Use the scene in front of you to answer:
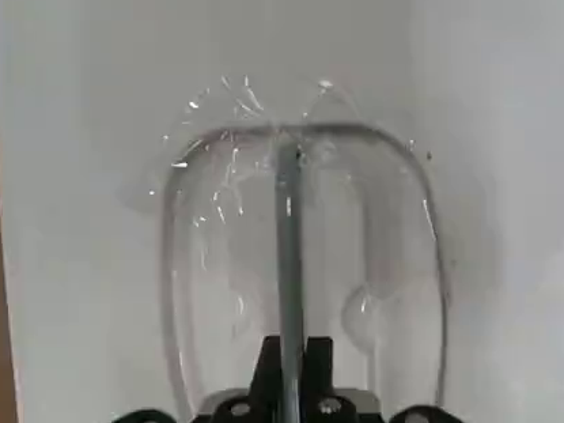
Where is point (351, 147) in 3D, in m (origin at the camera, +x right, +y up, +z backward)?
(0.021, 0.020, -0.159)

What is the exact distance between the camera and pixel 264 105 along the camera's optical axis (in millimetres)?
164

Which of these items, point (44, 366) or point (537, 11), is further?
point (44, 366)

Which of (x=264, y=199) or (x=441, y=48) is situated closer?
(x=441, y=48)

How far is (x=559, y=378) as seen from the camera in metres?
0.16

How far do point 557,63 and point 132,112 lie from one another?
0.14 metres

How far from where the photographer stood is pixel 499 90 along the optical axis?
5.79 inches

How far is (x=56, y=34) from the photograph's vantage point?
183mm

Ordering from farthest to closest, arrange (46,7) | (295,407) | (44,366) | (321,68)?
(44,366), (46,7), (321,68), (295,407)

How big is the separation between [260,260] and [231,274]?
1.1 centimetres

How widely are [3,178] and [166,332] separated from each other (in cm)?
8.1

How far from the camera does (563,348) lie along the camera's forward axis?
15.4 centimetres

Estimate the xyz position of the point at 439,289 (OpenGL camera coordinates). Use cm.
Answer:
(4.9, -2.4, -16.1)

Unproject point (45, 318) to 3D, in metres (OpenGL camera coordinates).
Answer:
(-0.085, -0.039, -0.202)

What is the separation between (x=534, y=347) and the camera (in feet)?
0.51

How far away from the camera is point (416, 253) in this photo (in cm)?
16.1

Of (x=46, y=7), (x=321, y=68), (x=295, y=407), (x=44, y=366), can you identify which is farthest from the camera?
(x=44, y=366)

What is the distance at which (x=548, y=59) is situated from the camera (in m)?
0.14

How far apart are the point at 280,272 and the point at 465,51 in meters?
0.09

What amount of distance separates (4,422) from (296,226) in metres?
0.14

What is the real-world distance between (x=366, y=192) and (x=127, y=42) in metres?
0.09

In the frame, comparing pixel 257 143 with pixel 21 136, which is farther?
pixel 21 136

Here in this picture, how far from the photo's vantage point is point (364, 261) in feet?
0.54
